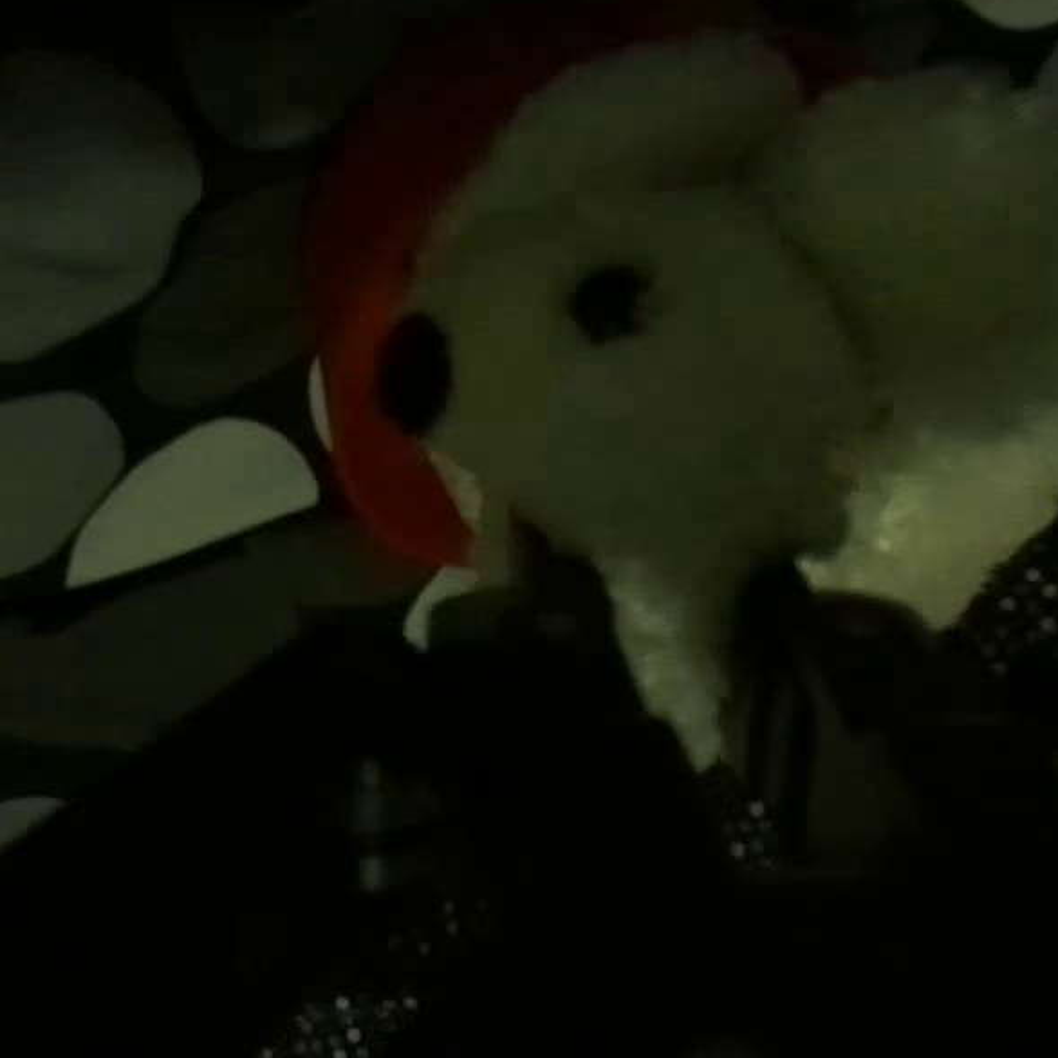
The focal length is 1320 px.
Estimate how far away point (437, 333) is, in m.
0.155
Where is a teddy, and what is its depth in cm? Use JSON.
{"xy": [762, 320], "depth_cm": 14.4}
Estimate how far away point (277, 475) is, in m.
0.283
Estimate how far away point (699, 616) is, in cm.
14.7
